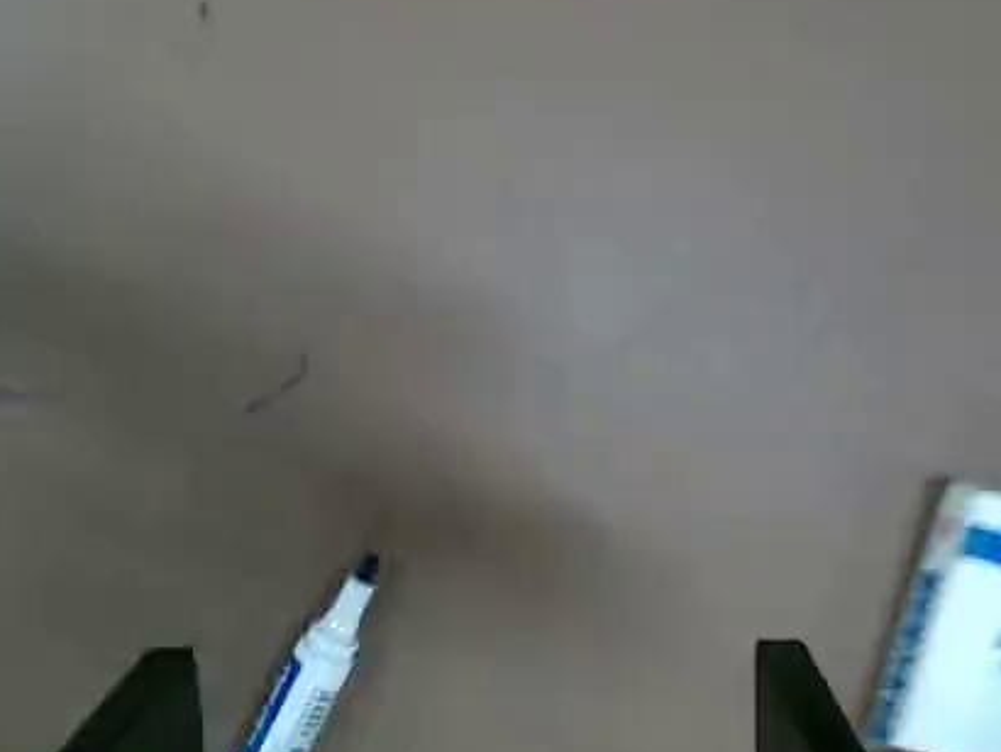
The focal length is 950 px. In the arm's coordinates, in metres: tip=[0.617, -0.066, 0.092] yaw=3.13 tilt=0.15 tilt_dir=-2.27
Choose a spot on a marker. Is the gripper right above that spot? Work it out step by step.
Marker: at (294, 716)
Where the gripper would land: (472, 532)
Error right in the picture ≈ -0.045 m
Error up in the picture ≈ -0.042 m
Picture right, in the arm's axes = (cos(yaw), sin(yaw)) = (cos(3.13), sin(3.13)) = (-1.000, 0.012)
Picture up, in the arm's axes = (-sin(yaw), cos(yaw)) = (-0.012, -1.000)
Move = error right × picture right + error up × picture up = -0.045 × (-1.000, 0.012) + (-0.042) × (-0.012, -1.000) = (0.046, 0.041) m
Goal = tip + move = (0.617, -0.066) + (0.046, 0.041) = (0.663, -0.025) m
Distance to move = √(0.046² + 0.041²) = 0.062 m
Lined up (within 0.02 m)? 0.062 ≥ 0.02, so no
